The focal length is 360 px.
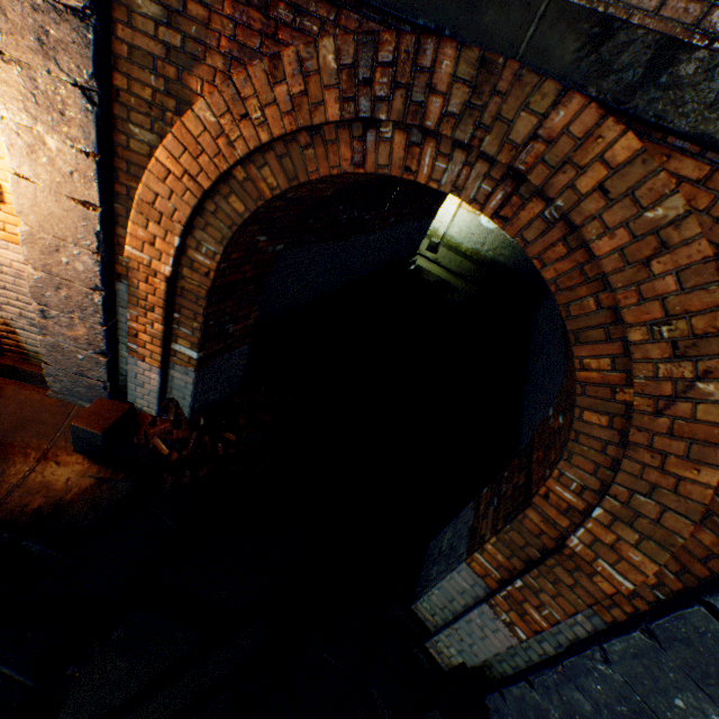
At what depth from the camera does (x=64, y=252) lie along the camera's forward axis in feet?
10.00

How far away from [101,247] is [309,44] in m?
2.30

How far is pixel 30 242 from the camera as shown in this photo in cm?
302

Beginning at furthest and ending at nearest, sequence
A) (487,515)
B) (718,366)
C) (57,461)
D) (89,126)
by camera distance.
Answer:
(57,461) > (487,515) > (89,126) > (718,366)

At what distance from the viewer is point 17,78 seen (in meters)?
2.37

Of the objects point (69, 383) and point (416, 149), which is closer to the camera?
point (416, 149)

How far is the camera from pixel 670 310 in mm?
1781

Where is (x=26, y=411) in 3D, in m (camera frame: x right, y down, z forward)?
(-3.65, 0.57, 3.94)

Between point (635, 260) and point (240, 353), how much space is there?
3.92 m

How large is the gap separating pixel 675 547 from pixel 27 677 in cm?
465

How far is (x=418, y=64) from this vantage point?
192 centimetres

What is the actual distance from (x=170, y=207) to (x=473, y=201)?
2.24 m

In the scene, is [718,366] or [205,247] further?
[205,247]

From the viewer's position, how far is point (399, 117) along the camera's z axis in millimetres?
2074

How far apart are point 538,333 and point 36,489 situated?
10341 mm

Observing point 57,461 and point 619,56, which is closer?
point 619,56

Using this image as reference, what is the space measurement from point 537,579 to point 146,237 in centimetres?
402

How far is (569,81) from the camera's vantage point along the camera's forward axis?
172 cm

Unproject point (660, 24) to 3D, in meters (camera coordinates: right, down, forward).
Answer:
(1.33, -1.48, 1.59)

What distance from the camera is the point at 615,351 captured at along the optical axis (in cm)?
208

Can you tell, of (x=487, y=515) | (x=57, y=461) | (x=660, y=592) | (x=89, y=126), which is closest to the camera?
(x=660, y=592)

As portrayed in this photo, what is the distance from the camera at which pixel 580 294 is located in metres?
2.10

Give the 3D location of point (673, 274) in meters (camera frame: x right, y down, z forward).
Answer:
(1.51, -0.41, 1.73)
